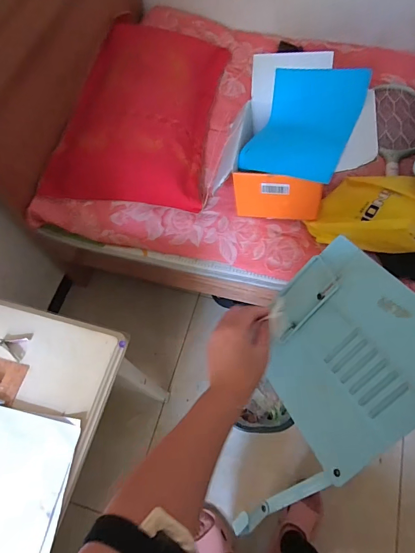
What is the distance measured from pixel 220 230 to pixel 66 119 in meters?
0.653

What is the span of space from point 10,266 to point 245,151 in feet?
2.656

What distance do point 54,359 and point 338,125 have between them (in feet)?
2.854

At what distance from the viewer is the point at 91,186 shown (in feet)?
3.554

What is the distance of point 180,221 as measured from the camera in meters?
1.076

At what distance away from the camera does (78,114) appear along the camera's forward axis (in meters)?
1.087

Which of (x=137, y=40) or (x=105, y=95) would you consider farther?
(x=137, y=40)

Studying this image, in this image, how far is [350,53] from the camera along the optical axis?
1265 mm

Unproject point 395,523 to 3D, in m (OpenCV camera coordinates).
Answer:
(0.590, 0.777, 1.128)

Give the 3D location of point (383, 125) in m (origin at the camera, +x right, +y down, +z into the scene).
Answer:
(0.596, -0.512, 1.214)

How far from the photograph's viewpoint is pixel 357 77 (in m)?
0.940

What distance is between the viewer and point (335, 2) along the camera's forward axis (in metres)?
1.340

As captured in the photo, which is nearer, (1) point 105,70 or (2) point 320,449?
(2) point 320,449

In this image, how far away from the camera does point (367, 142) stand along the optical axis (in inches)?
33.22

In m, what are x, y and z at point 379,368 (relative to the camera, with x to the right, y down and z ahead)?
(0.193, 0.103, 0.402)

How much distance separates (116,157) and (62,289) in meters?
0.620

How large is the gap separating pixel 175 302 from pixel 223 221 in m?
0.504

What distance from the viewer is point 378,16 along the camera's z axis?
1363 millimetres

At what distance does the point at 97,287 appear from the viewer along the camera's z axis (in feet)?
4.757

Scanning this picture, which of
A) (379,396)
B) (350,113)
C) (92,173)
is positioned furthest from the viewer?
(92,173)

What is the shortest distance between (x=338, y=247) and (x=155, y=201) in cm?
71.7

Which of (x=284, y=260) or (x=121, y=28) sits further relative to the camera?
(x=121, y=28)

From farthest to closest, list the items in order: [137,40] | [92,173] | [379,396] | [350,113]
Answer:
[137,40], [92,173], [350,113], [379,396]
